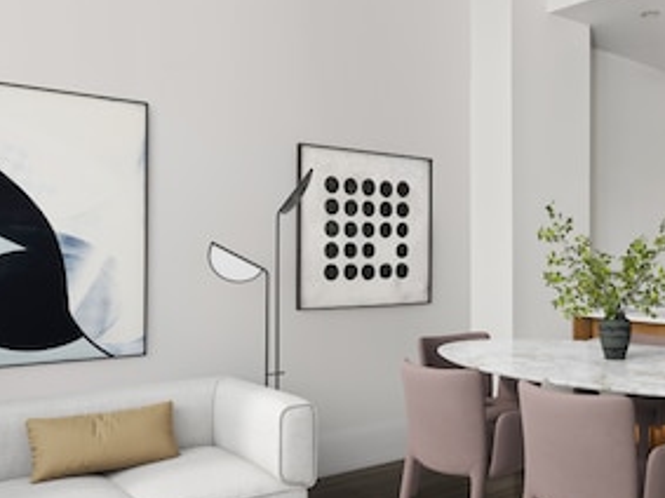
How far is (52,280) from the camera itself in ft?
11.6

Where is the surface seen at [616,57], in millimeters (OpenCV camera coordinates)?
(2282, -1545, 5738)

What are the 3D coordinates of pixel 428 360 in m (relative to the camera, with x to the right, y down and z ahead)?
(0.51, 0.58, 3.91)

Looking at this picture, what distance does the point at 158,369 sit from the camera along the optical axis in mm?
3791

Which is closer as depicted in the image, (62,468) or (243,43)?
(62,468)

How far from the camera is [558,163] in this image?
15.6 feet

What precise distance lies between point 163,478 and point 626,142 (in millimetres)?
4427

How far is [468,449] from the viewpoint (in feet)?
9.31

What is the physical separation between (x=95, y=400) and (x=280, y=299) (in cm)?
110

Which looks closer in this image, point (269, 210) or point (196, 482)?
point (196, 482)

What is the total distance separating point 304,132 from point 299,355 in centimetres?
121

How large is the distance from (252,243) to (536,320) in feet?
6.10

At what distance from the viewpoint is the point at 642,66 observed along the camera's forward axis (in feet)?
19.6

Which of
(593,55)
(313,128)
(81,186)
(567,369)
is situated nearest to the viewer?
(567,369)

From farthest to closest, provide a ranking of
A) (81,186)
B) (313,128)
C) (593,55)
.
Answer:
1. (593,55)
2. (313,128)
3. (81,186)

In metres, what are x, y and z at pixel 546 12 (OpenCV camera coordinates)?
(1.40, -1.55, 4.77)

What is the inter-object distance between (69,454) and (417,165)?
8.04ft

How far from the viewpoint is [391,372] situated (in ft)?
14.8

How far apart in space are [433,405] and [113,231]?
168cm

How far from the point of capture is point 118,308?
3671 mm

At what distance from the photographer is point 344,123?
4.32m

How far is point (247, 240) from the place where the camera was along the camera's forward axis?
4031 mm
